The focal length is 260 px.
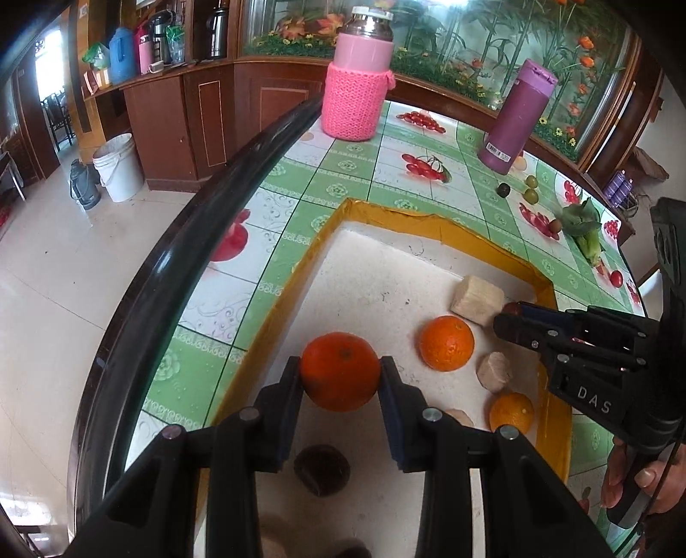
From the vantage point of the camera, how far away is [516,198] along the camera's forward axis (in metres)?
0.317

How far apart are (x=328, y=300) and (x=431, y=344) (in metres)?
0.070

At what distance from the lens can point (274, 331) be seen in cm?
13.2

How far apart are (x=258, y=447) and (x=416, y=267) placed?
0.170m

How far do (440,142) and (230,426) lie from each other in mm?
462

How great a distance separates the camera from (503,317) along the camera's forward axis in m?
0.149

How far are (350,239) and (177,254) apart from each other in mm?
131

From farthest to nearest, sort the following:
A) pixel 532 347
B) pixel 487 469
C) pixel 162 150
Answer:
pixel 162 150, pixel 532 347, pixel 487 469

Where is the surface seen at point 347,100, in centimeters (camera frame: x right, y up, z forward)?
(1.1, 22.9, 24.7)

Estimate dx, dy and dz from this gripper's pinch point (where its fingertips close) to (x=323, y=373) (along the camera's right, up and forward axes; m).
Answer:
(-0.006, 0.004, -0.031)

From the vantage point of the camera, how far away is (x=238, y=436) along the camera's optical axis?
2.48 inches

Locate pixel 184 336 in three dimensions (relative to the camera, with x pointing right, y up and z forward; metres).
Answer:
(-0.096, -0.025, 0.143)

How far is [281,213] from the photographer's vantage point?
20.9 centimetres

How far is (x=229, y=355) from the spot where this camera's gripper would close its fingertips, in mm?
66

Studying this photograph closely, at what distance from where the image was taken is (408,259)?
0.200 m

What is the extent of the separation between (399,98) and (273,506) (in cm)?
122.5

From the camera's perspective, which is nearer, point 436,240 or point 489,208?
point 436,240

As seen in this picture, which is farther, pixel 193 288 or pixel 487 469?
pixel 193 288

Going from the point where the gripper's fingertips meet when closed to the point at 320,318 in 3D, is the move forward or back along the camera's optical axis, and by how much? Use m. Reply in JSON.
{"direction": "forward", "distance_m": 0.032}

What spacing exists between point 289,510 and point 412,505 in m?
0.069

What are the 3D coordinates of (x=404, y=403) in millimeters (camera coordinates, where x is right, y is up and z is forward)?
(22, -36, 81)

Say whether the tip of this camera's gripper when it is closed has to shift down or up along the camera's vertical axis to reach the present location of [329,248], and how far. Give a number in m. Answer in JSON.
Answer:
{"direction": "up", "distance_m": 0.069}

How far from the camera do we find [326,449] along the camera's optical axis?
11.0 centimetres

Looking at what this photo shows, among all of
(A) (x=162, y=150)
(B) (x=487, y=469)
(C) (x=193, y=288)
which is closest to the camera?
(B) (x=487, y=469)

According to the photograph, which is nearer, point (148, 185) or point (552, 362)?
point (552, 362)

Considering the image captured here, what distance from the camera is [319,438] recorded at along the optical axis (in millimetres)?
126

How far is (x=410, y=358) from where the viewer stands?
0.523ft
